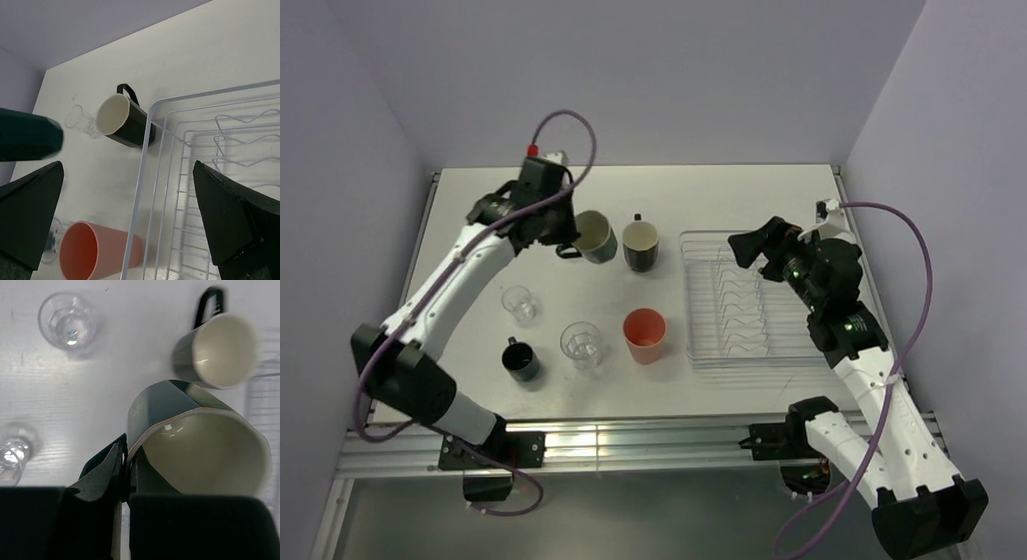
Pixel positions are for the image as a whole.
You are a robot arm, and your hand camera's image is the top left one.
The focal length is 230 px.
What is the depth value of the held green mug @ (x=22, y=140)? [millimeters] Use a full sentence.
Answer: Along the camera's viewing axis, the held green mug @ (x=22, y=140) is 354 mm out.
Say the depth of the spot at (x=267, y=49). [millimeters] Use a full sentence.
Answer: From the lens, the spot at (x=267, y=49) is about 406 mm away.
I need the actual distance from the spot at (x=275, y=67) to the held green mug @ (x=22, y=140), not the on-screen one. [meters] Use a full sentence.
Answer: A straight line from the spot at (x=275, y=67) to the held green mug @ (x=22, y=140) would be 0.431 m long.
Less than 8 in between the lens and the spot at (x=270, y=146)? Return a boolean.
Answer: false
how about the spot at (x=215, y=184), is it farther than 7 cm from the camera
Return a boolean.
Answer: true
